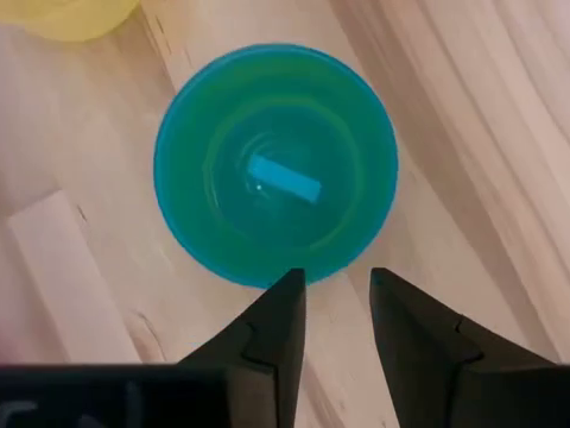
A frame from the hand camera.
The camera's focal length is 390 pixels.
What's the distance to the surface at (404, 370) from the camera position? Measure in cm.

About 7.9 cm from the camera.

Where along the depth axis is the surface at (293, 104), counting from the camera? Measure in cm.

Roughly 22.3 cm from the viewpoint.

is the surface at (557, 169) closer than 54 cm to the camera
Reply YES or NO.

YES

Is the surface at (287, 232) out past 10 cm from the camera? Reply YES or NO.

YES

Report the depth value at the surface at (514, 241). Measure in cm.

22.3 cm.

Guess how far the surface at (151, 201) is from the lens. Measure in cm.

Around 24.5 cm.

